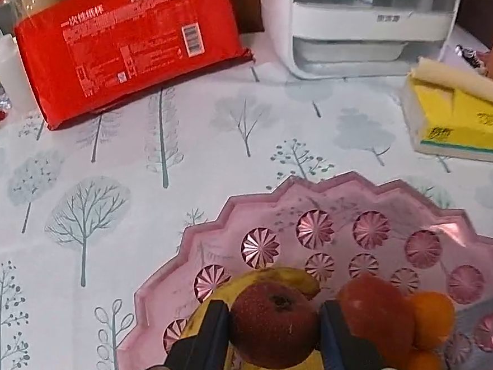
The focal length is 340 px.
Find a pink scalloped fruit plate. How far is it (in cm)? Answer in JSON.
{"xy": [382, 203], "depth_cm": 24.4}
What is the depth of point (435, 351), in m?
0.222
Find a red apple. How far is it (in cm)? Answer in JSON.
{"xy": [273, 323], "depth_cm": 11.1}
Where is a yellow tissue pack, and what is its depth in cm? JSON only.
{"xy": [461, 119], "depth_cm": 31.6}
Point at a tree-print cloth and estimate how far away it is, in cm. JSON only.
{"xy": [57, 203], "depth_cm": 32.1}
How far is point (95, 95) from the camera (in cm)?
36.6
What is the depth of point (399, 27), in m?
0.353
